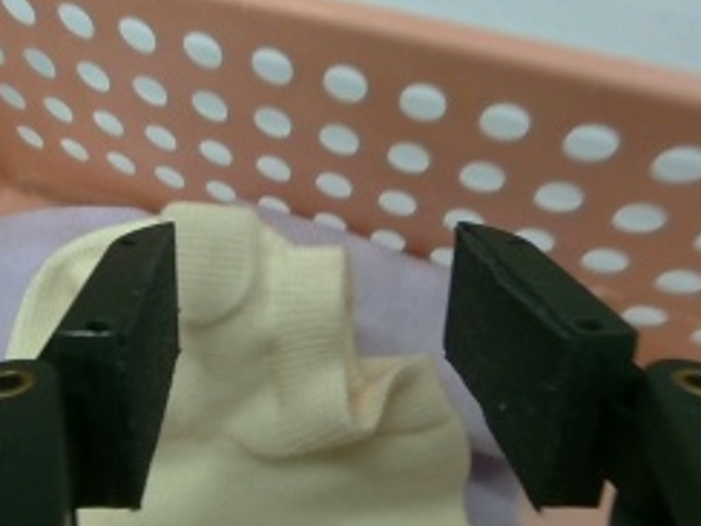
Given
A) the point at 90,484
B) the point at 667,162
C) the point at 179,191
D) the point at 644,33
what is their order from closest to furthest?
the point at 90,484
the point at 667,162
the point at 179,191
the point at 644,33

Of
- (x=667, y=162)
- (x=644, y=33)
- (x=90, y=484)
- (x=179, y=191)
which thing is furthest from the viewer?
(x=644, y=33)

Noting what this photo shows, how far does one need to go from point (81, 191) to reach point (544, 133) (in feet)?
0.431

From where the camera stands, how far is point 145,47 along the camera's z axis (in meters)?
0.125

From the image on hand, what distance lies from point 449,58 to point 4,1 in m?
0.096

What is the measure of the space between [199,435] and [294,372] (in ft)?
0.079

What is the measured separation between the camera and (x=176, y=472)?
0.381 ft

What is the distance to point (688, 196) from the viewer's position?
0.119 metres

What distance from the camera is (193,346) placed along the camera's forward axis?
0.390 ft

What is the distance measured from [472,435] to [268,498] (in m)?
0.043

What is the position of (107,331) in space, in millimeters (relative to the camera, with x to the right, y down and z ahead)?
(-27, 8, 67)

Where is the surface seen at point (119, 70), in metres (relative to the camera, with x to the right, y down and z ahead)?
(-0.052, -0.043, 0.132)

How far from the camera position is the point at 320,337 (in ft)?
0.427

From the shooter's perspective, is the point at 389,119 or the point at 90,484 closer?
the point at 90,484

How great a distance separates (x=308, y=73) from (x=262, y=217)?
0.152 ft

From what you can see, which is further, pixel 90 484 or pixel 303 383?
pixel 303 383

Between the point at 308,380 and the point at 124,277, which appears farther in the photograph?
the point at 308,380

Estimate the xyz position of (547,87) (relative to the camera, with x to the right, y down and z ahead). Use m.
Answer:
(0.032, -0.029, 0.108)

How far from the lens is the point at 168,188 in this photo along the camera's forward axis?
0.541ft

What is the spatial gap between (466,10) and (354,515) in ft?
0.632

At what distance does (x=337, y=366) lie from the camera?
5.08 inches

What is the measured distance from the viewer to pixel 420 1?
0.240 metres

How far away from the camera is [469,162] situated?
0.415ft
